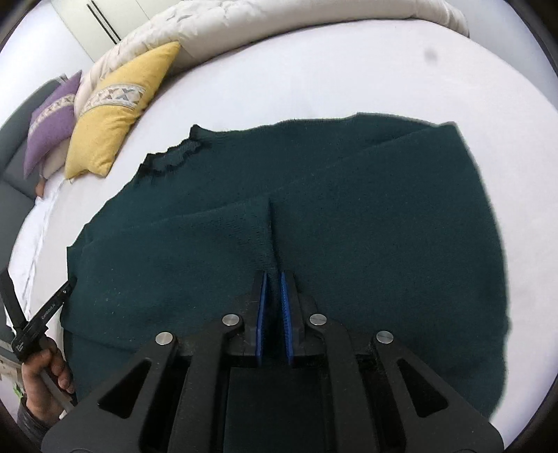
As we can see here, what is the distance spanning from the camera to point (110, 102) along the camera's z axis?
1.065 ft

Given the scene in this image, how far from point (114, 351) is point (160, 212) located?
0.514 ft

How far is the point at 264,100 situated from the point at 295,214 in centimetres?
15.5

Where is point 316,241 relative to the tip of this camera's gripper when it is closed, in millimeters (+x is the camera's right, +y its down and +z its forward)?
(28, -26, 9)

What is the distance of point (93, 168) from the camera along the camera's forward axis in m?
0.314

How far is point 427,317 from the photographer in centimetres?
9.2

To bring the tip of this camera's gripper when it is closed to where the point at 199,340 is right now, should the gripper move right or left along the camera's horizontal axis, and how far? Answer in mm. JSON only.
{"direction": "left", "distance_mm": 28}

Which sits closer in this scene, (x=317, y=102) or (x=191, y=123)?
(x=317, y=102)

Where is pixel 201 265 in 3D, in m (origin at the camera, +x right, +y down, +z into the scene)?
(-0.055, 0.031, 0.158)

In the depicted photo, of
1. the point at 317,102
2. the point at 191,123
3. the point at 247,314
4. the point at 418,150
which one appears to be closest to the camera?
the point at 247,314

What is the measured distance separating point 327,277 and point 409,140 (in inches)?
5.17

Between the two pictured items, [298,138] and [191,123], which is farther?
[191,123]

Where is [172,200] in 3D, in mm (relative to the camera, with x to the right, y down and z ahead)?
(-105, -26, 208)

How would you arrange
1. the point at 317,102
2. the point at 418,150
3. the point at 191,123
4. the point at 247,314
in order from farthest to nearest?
the point at 191,123 > the point at 317,102 > the point at 418,150 > the point at 247,314

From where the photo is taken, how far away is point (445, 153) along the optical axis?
0.125 m

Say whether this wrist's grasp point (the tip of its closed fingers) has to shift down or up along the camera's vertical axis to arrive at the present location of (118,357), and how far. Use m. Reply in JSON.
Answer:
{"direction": "down", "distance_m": 0.090}

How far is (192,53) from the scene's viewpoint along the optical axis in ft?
1.292

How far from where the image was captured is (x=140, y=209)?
221mm

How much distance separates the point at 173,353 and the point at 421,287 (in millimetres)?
131

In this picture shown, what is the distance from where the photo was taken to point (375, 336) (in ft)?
0.227

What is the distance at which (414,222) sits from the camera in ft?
0.390

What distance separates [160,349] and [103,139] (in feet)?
1.535

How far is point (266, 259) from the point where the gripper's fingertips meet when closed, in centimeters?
1.8

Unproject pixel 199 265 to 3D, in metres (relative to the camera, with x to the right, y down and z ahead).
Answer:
(-0.056, 0.031, 0.158)

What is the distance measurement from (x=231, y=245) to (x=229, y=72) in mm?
344

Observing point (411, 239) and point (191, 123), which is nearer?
point (411, 239)

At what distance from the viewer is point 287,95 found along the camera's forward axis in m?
0.208
